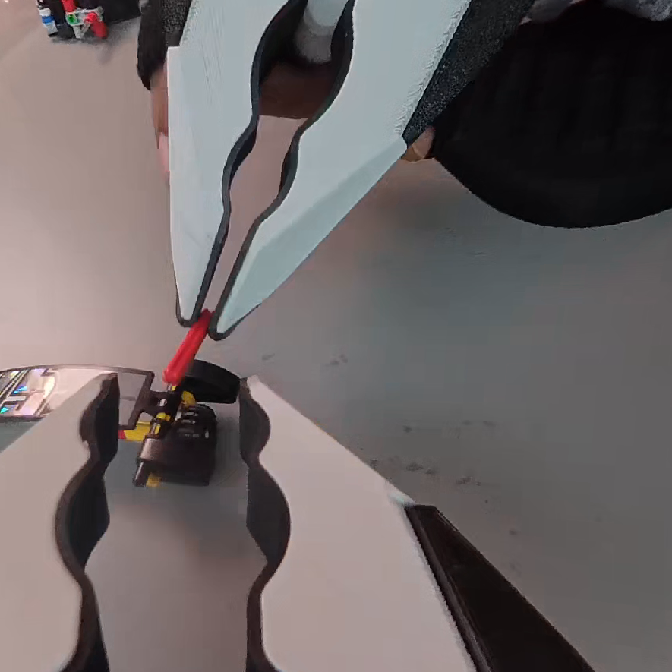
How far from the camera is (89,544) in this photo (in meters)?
0.078

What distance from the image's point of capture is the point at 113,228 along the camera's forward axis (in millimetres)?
298

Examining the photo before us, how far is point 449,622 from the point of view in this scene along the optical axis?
0.077 m

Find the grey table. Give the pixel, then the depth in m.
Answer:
(570,430), 0.221 m

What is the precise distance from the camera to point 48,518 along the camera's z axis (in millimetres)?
81

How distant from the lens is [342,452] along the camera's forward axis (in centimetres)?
10.9

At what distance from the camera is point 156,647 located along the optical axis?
166mm

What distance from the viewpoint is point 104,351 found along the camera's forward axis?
246 mm

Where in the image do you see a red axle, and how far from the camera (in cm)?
(187,348), 15.8 cm
